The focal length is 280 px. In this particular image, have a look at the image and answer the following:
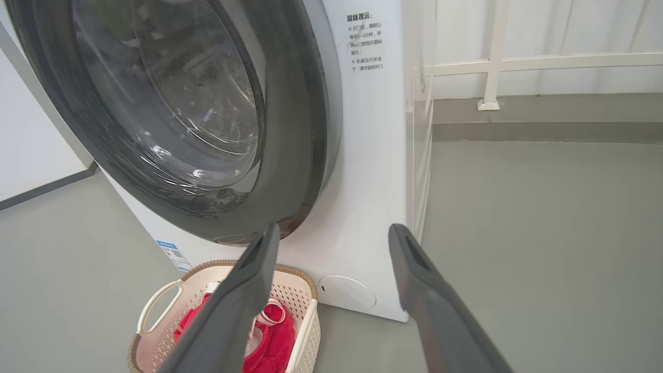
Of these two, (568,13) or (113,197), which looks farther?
(113,197)

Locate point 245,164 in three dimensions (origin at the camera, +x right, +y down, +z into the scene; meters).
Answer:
(-0.117, -0.030, 0.375)

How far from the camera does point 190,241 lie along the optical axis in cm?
54.9

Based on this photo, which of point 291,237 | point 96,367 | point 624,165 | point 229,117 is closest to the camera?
point 229,117

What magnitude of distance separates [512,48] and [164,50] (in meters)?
0.940

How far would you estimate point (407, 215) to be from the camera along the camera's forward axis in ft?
1.066

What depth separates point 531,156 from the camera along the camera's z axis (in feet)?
2.579

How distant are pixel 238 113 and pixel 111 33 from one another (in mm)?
193

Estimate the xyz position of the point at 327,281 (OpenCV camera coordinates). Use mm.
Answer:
(-6, 155, 455)

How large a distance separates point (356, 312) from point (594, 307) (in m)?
0.387

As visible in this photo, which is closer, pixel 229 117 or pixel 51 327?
pixel 229 117

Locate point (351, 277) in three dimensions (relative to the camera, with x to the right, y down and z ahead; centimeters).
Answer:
(3.1, 13.9, 42.5)

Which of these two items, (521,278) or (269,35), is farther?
(521,278)

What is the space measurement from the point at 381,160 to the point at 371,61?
96 millimetres

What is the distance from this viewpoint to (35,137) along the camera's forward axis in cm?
105.8

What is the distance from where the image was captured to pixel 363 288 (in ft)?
1.415

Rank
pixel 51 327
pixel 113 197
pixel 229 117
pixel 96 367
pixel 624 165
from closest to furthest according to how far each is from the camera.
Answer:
pixel 229 117 < pixel 96 367 < pixel 51 327 < pixel 624 165 < pixel 113 197

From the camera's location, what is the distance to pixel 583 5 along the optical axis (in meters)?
0.725

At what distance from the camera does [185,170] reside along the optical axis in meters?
0.437

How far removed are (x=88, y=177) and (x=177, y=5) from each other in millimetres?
1441

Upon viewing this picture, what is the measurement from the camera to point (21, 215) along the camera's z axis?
1094mm

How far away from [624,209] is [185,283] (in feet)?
3.003

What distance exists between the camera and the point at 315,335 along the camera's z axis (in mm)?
415
